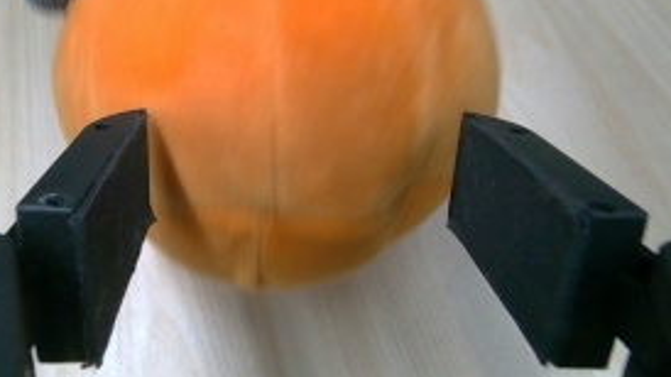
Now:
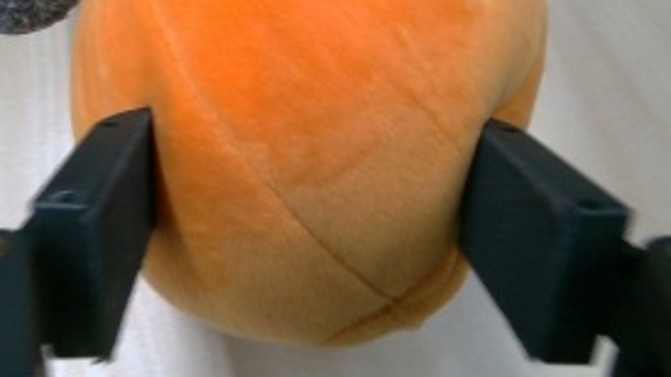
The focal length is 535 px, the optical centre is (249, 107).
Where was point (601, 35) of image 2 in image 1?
[599, 13]
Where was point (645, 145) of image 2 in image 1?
[643, 109]
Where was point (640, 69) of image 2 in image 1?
[638, 42]
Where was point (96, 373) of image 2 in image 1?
[143, 313]
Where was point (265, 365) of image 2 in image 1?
[291, 306]
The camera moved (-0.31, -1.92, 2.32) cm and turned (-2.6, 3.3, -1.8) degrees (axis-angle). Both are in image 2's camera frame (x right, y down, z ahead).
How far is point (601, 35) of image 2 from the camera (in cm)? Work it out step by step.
Match in image 1: (599, 13)
Lens distortion: small
Without the rotation = (599, 13) rotated by (2.6, -3.3, 1.8) degrees = (562, 2)
Shift in x = 562 - 601 = -39 px
Pixels from centre = 562 - 249 = 313 px
Depth = (focal length * move right - pixels from centre * move ahead) / shift = (535 * (-0.31) - 313 * 2.32) / (-39) = (-165.85 - 726.16) / (-39) = -892.01 / (-39) = 22.9 cm
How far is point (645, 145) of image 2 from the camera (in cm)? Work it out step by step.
Match in image 1: (643, 109)
Lens distortion: small
Without the rotation = (643, 109) rotated by (2.6, -3.3, 1.8) degrees = (598, 97)
Shift in y = 97 - 145 = -48 px
Pixels from centre = 97 - 107 = -10 px
Depth = (focal length * move down - pixels from centre * move ahead) / shift = (535 * (-1.92) - (-10) * 2.32) / (-48) = (-1027.2 - (-23.2)) / (-48) = -1004 / (-48) = 20.9 cm
